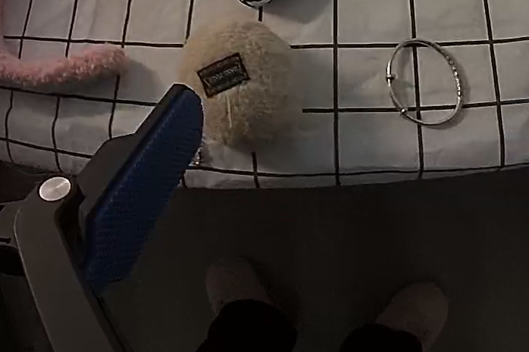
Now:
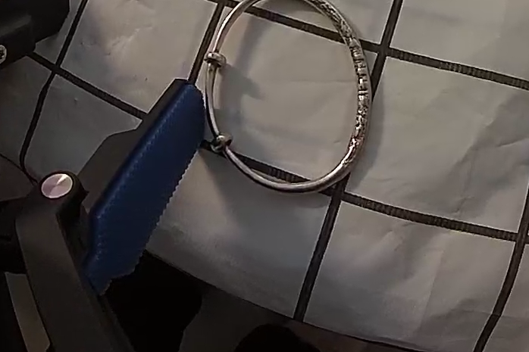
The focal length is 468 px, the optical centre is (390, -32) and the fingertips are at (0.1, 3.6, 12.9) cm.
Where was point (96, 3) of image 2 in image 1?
[345, 69]
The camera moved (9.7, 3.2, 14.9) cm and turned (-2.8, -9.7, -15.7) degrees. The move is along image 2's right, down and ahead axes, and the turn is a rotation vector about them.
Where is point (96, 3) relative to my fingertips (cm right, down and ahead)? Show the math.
In image 1: (345, 69)
Lens distortion: too large to triangulate
Depth by eye ≈ 12.3 cm
Right of the camera ≈ -9.0 cm
Down from the camera ≈ 1.1 cm
From the fingertips = (right, down, depth) − fingertips = (-9.0, 1.1, 12.3) − (0.1, 3.6, 12.9) = (-9.1, -2.5, -0.6) cm
Is that point where the fingertips would close? no
